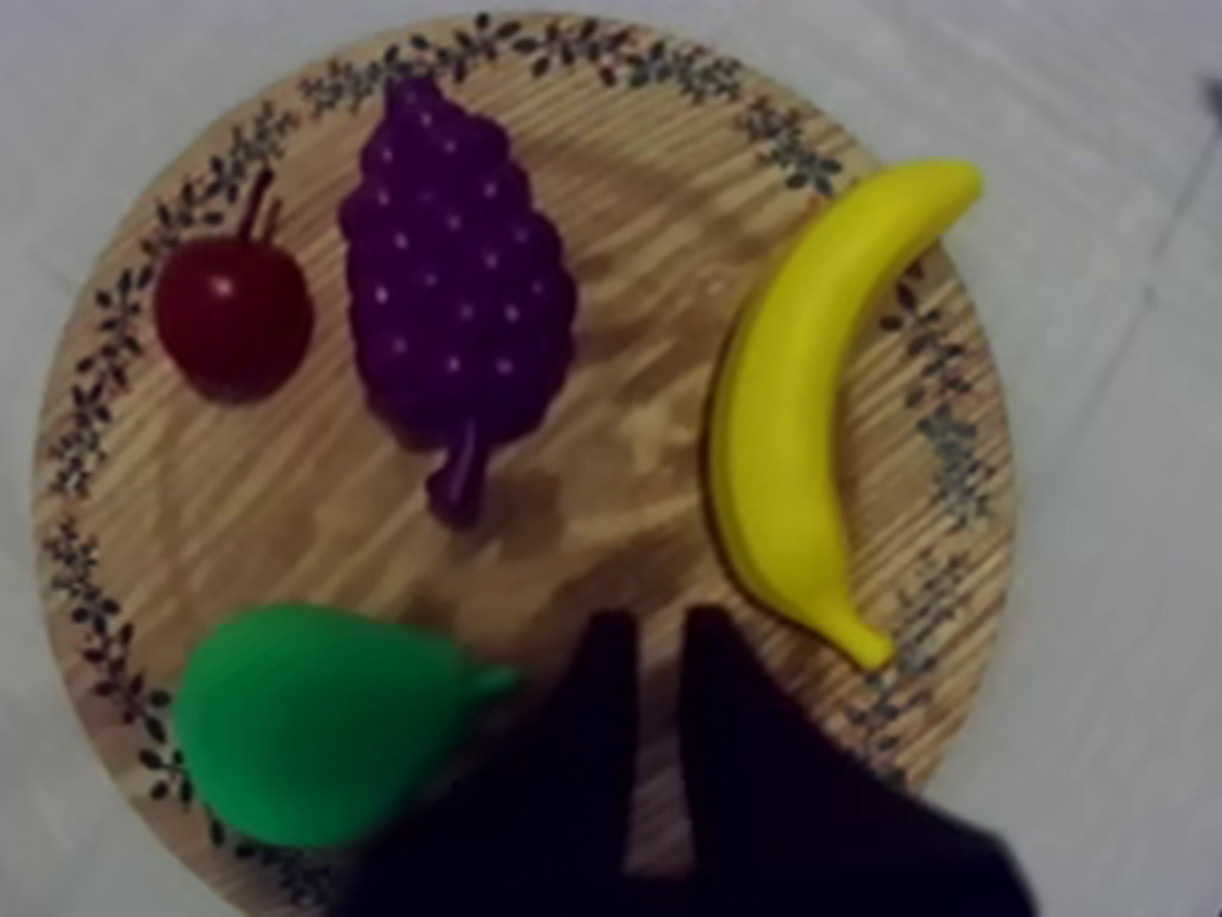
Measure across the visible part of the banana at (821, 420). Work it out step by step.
Actual span ≈ 13.7 cm
Edge pixels: (785, 616), (868, 178)
Span in the image = √((868 - 785)² + (616 - 178)²) = 446 px
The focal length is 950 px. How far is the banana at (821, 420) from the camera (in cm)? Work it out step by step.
Depth = focal length · actual span / span in the image = 950 · 13.7 / 446 = 29.2 cm
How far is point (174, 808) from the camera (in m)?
0.272
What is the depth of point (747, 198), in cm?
31.0
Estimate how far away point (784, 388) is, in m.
0.270
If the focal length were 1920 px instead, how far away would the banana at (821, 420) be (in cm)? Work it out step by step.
Depth = focal length · actual span / span in the image = 1920 · 13.7 / 446 = 59.0 cm
